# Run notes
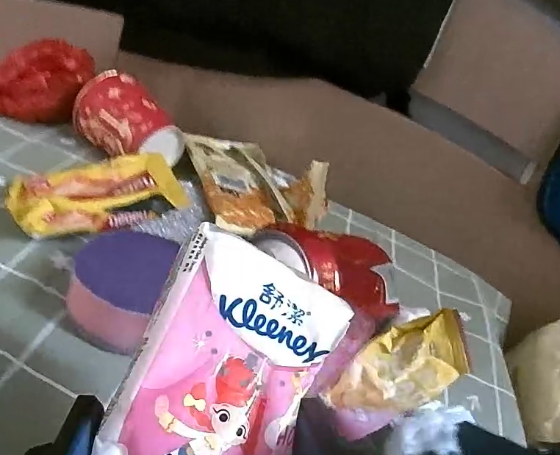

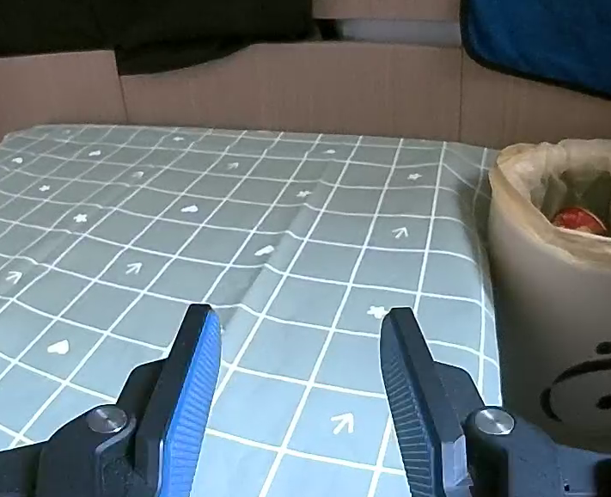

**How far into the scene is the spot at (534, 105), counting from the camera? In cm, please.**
about 53.0cm

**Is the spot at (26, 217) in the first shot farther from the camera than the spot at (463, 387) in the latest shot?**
yes

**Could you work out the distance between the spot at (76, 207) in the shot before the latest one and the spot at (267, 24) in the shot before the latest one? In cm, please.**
about 24.5cm

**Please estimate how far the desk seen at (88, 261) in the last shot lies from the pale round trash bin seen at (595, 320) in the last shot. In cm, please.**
about 39.8cm

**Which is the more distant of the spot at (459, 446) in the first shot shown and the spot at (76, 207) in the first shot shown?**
the spot at (76, 207) in the first shot shown

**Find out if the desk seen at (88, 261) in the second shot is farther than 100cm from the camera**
no

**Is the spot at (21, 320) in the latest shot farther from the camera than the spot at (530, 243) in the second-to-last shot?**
no

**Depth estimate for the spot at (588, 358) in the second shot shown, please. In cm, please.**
about 37.7cm

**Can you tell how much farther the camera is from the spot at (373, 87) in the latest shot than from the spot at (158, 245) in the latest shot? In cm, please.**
about 14.6cm

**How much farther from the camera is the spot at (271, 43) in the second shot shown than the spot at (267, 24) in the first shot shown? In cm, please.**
19.4cm

